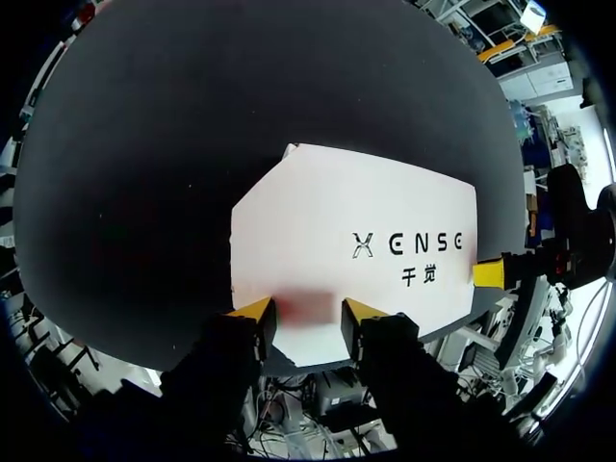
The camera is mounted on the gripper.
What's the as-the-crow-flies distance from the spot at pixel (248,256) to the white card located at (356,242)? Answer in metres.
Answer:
0.061 meters
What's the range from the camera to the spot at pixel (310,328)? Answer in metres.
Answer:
0.109 meters
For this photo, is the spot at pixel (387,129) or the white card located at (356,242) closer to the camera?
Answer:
The white card located at (356,242)
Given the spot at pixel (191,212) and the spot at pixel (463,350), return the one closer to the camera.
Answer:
The spot at pixel (191,212)
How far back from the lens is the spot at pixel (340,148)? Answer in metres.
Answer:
0.162 meters
